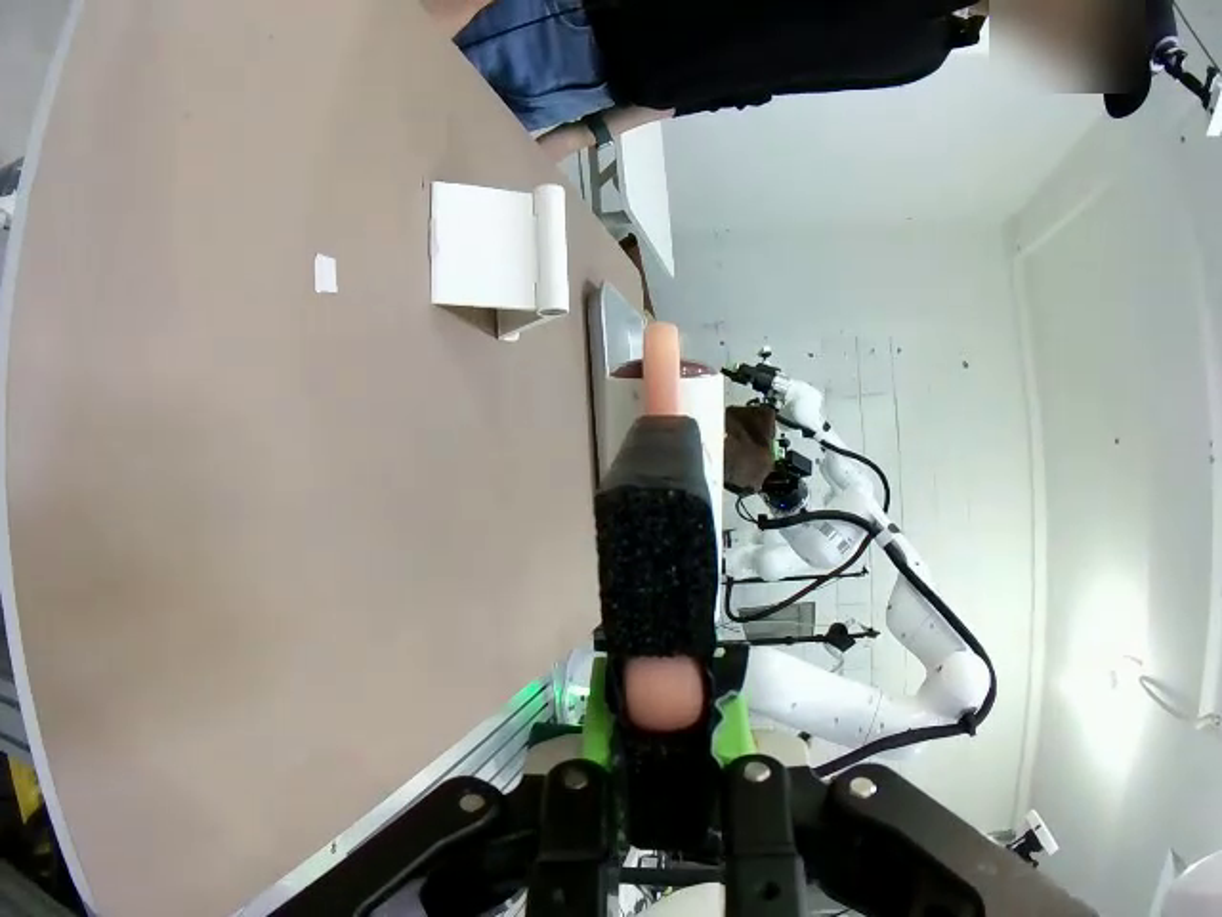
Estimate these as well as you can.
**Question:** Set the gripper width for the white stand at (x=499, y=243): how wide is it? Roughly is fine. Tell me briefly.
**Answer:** The real-world width of the white stand at (x=499, y=243) is close to 11cm.

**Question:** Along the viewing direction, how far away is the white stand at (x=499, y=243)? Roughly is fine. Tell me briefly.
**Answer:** Seen from the camera, the white stand at (x=499, y=243) lies at a depth of 53cm.

